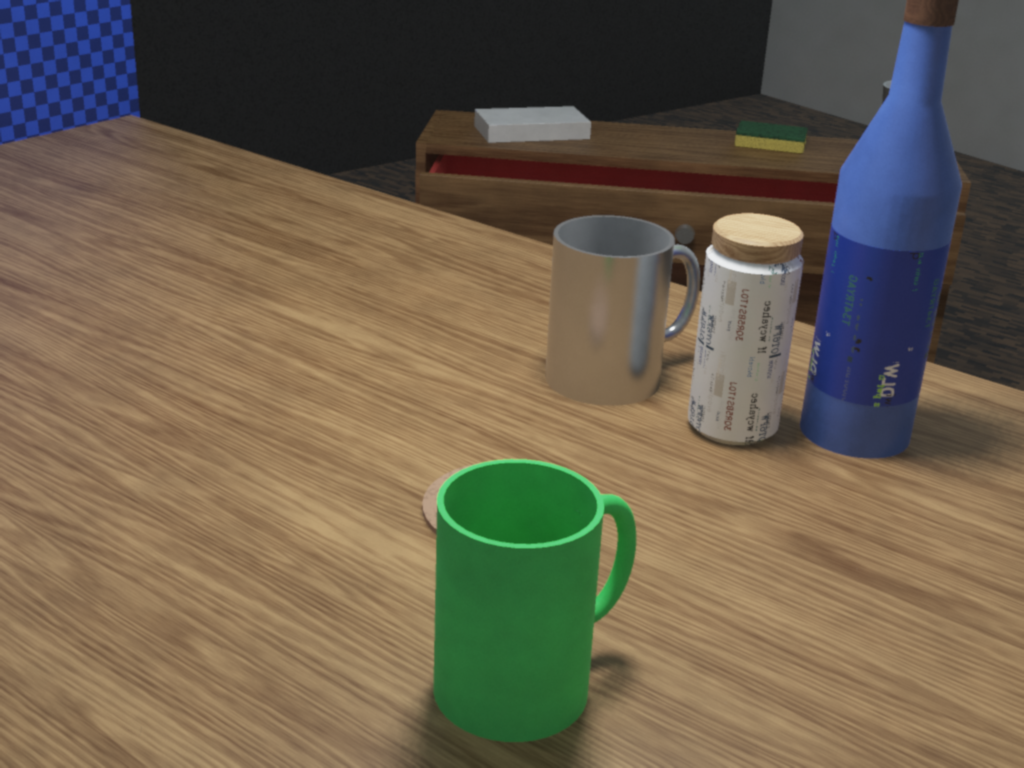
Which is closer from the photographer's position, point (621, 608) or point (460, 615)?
point (460, 615)

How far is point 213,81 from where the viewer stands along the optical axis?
11.291 feet

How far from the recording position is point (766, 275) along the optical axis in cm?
84.1

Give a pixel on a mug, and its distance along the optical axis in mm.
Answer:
[521, 595], 593 mm

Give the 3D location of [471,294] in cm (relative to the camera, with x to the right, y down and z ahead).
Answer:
(-3.4, -7.6, 112.0)

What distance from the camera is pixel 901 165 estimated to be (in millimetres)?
811

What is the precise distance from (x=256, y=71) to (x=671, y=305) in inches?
103.95

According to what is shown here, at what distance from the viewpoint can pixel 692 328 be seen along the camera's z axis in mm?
1076

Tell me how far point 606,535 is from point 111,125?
97.3 cm

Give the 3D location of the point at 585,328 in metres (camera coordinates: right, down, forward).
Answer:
(0.052, -0.039, 0.925)

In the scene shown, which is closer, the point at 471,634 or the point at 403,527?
the point at 471,634

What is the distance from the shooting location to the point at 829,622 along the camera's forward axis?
72.7cm

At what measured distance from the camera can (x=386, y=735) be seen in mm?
632

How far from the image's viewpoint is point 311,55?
359.6 centimetres

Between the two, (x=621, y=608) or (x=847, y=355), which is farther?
(x=847, y=355)

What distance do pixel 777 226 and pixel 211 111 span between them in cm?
284.7

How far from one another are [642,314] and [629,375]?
47 millimetres

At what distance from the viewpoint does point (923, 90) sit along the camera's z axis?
804 mm
